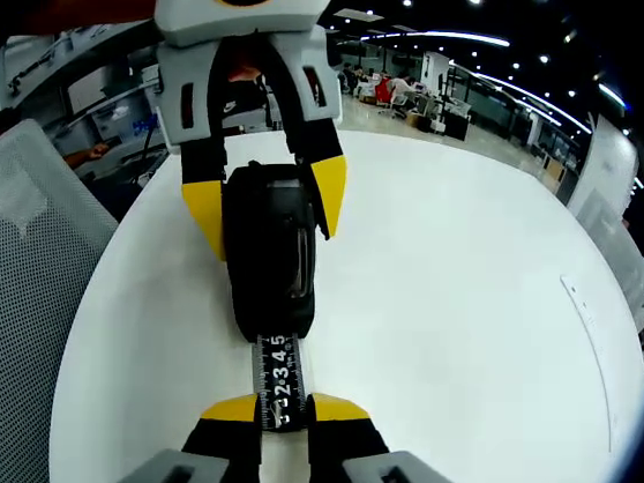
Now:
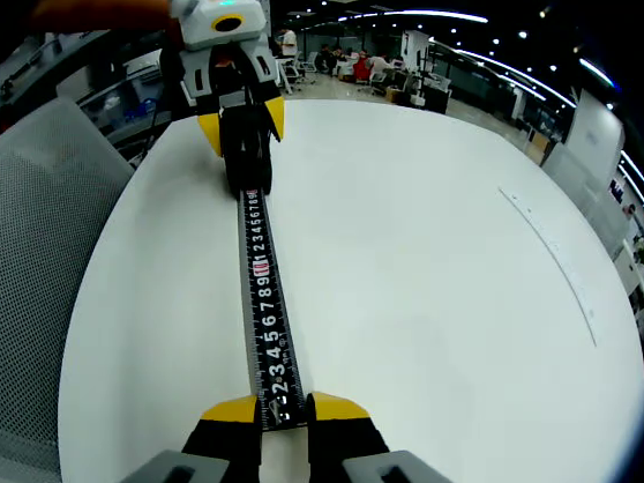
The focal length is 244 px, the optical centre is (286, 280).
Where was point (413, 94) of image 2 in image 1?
[434, 119]
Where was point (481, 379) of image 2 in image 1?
out of view
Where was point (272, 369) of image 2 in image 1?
moved
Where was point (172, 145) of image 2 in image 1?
[168, 187]
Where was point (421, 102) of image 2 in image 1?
[441, 127]
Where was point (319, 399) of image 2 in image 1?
on the gripper
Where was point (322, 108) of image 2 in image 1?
[361, 144]
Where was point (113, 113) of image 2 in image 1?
[121, 125]
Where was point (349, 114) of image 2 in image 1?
[395, 158]
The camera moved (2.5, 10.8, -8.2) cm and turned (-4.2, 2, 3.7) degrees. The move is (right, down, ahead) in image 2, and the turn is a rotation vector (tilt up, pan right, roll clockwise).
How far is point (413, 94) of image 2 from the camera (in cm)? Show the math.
Same point in image 1: (434, 119)
Lens distortion: too large to triangulate
Depth by eye ~ 282.4 cm
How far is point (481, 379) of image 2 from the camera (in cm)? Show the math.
Same point in image 1: out of view, so can't triangulate
Depth by eye ~ 11.9 cm
